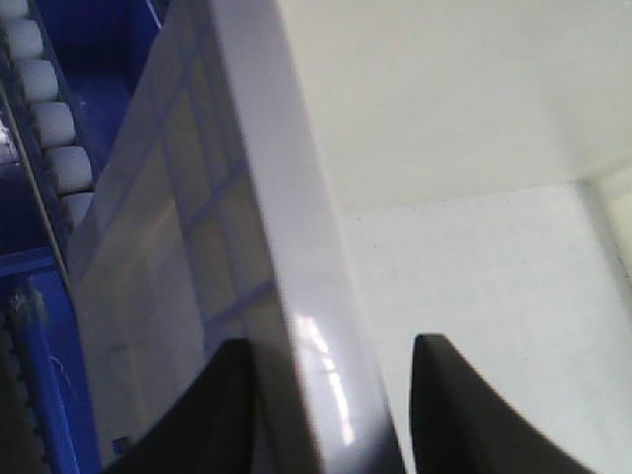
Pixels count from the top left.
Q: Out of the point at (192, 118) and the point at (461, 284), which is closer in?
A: the point at (192, 118)
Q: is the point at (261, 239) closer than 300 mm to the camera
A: yes
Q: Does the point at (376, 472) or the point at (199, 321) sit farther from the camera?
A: the point at (199, 321)
